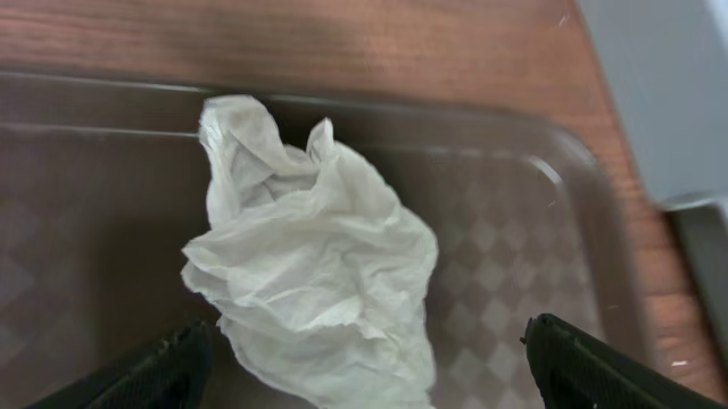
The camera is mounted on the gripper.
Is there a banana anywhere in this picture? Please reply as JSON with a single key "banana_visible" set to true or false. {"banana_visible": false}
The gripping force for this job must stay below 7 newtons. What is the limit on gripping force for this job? The gripping force must stay below 7 newtons.
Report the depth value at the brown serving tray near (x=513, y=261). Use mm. 171
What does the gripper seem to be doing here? It seems to be reaching for a crumpled white piece of tissue or paper, perhaps to pick it up or put it down.
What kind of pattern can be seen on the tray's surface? The tray has a checkered pattern of lighter and darker diamonds.
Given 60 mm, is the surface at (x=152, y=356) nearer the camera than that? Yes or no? no
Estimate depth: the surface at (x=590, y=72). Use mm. 228
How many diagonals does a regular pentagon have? A regular pentagon has five diagonals.
